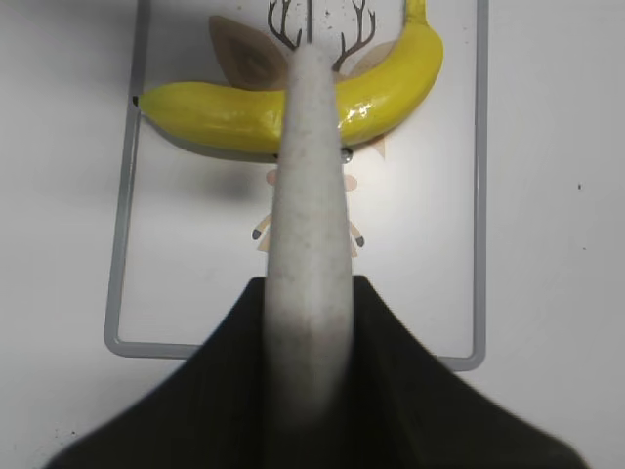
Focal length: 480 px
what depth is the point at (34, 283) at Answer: 285 millimeters
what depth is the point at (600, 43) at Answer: 315 millimeters
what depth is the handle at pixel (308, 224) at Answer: 102 millimeters
